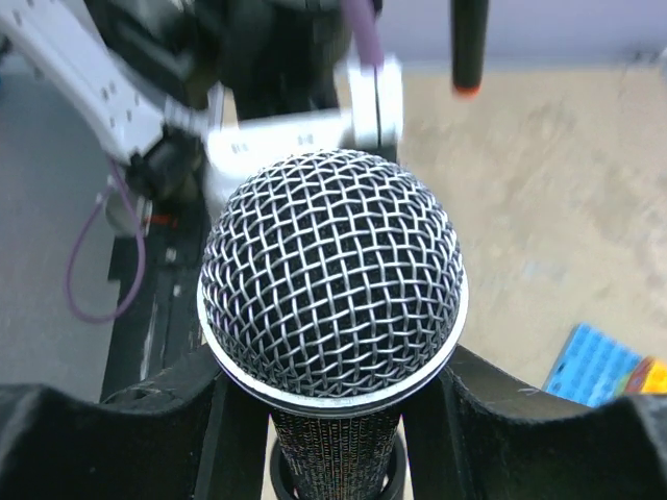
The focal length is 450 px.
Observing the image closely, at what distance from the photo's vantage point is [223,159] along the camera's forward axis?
134mm

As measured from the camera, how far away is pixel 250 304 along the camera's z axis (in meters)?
0.082

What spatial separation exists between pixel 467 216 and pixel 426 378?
1.849ft

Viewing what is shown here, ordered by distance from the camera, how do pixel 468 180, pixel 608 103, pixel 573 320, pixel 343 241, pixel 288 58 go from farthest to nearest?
pixel 608 103, pixel 468 180, pixel 573 320, pixel 288 58, pixel 343 241

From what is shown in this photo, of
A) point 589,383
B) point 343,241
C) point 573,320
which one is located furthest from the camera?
point 573,320

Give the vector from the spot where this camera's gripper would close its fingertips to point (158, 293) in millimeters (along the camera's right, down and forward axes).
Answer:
(-224, 27, 433)

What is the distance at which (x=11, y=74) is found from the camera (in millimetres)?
743

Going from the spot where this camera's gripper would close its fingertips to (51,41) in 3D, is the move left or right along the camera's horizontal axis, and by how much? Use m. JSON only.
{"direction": "left", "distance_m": 0.249}

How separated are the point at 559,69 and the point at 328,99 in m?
0.662

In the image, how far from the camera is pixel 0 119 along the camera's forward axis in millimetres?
706

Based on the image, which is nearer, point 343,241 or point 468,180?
point 343,241

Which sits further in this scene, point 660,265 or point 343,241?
point 660,265

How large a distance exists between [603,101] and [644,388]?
461 mm

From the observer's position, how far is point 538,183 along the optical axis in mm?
638

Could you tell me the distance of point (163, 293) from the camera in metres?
0.581

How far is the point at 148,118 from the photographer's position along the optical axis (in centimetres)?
48.5

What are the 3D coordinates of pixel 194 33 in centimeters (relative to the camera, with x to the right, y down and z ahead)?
(-7.1, -11.0, 23.2)

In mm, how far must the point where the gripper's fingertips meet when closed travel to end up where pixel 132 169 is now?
438

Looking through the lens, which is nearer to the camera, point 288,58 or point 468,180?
point 288,58

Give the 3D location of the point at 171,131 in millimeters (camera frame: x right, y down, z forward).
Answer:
(-181, -132, 509)

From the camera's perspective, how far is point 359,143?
5.31 inches

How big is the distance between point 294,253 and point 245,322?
16 millimetres

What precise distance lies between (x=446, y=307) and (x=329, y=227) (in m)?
0.027

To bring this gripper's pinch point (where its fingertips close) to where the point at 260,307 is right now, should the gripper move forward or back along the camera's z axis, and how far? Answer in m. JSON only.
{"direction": "back", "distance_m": 0.066}

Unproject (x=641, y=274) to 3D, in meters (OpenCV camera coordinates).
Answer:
(0.400, 0.032, 0.577)

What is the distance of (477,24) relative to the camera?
16.24 inches

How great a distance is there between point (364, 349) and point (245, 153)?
7.9 centimetres
